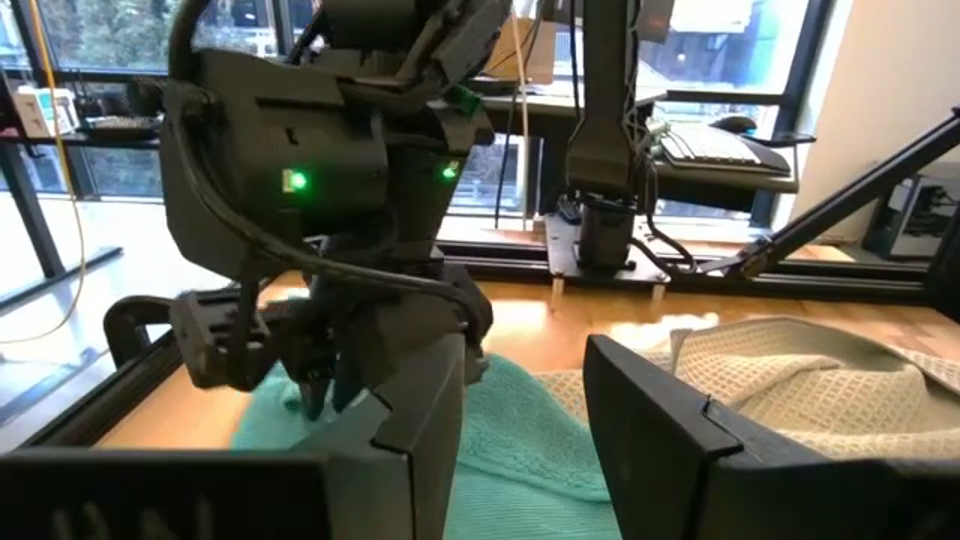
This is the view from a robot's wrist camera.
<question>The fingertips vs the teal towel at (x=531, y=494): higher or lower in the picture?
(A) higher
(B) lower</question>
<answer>(A) higher</answer>
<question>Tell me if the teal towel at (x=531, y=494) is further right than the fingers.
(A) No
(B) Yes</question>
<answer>(B) Yes</answer>
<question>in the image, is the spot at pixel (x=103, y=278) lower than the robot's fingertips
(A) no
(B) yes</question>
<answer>(A) no</answer>
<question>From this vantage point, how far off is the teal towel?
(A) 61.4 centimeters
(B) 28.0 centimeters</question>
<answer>(B) 28.0 centimeters</answer>
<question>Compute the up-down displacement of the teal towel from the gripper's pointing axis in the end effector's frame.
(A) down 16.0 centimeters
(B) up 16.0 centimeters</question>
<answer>(A) down 16.0 centimeters</answer>
